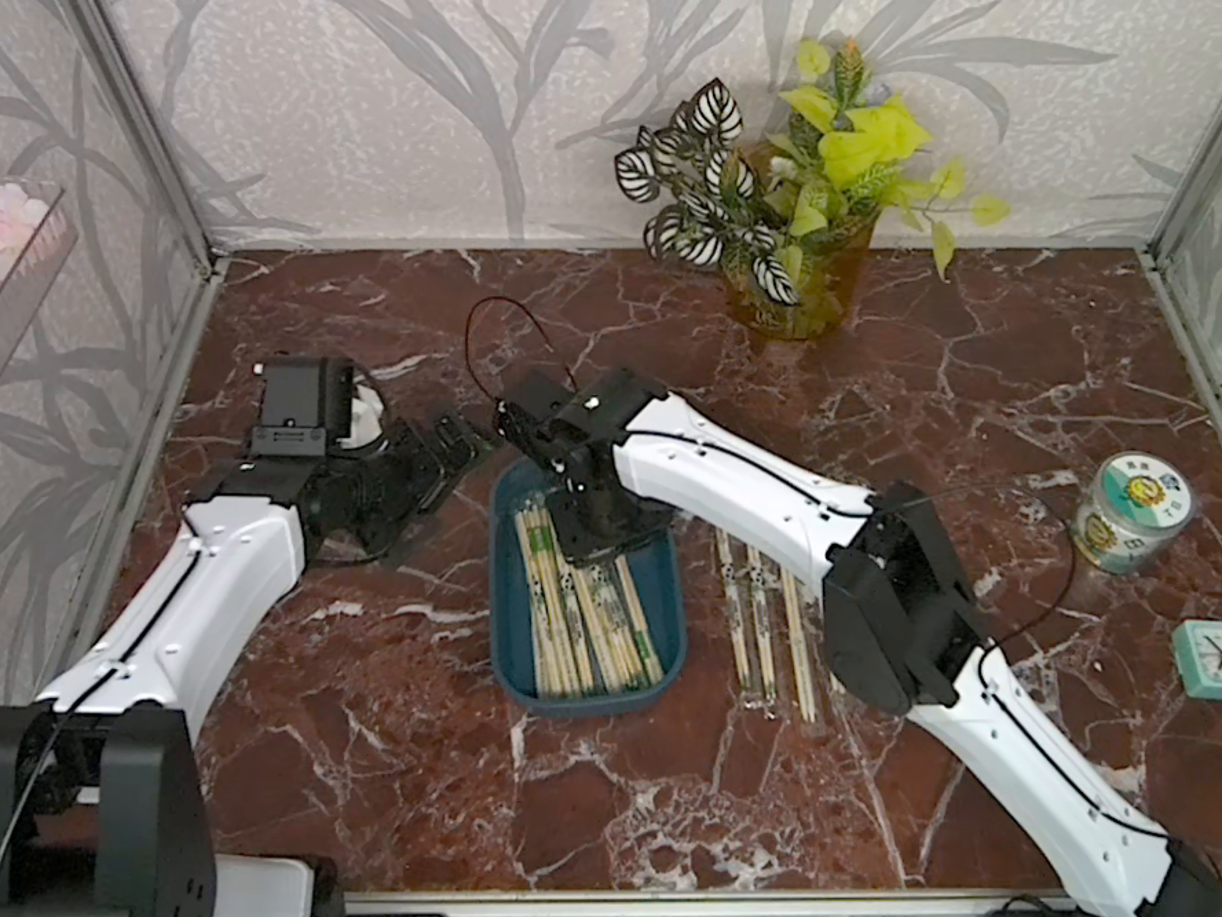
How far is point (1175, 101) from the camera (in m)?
1.121
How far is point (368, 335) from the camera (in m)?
1.149
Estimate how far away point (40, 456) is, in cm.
96.6
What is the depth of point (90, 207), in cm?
105.1
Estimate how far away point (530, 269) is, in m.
1.212
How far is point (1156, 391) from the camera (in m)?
1.102
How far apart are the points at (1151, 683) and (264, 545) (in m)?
0.758
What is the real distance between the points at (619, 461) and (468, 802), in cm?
34.5
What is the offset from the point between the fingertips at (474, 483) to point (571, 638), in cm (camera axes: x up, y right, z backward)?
-14.2, 8.2, -3.1
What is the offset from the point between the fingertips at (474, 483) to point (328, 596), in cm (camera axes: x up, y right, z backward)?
-11.5, -14.7, -6.9
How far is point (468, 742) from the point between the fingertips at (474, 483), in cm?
21.7
